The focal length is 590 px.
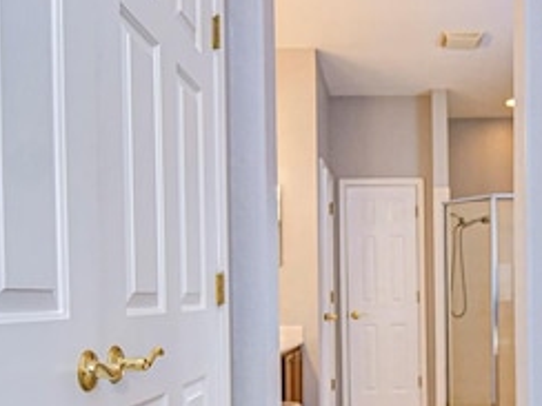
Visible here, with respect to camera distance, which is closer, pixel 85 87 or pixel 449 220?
pixel 85 87

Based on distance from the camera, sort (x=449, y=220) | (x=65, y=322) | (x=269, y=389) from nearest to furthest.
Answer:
(x=65, y=322) → (x=269, y=389) → (x=449, y=220)

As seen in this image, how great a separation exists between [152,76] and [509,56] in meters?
3.40

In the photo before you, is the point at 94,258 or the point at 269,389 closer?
the point at 94,258

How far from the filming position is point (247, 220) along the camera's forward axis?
1.91 metres

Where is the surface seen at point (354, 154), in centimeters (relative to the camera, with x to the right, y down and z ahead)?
(74, -39, 507)

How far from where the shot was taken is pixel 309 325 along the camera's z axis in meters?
4.27

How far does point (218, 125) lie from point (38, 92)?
0.88m

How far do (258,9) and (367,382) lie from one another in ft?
11.8

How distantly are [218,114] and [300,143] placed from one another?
2.55 m

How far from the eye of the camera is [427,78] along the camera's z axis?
4586 mm

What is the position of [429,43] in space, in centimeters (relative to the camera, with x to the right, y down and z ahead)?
(109, -105, 400)

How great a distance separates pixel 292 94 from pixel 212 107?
2640mm

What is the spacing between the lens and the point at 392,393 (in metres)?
4.72

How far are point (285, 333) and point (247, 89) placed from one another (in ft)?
7.81

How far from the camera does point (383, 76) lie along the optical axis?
4640 millimetres

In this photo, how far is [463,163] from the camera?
5.21 meters

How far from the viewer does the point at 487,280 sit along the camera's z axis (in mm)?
4435

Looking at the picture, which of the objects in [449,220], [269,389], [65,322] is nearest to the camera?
[65,322]

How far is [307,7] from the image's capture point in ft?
12.2

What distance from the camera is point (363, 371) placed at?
479 centimetres

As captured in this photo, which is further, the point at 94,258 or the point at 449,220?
the point at 449,220

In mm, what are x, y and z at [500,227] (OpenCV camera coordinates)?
(1793, 185, 4368)
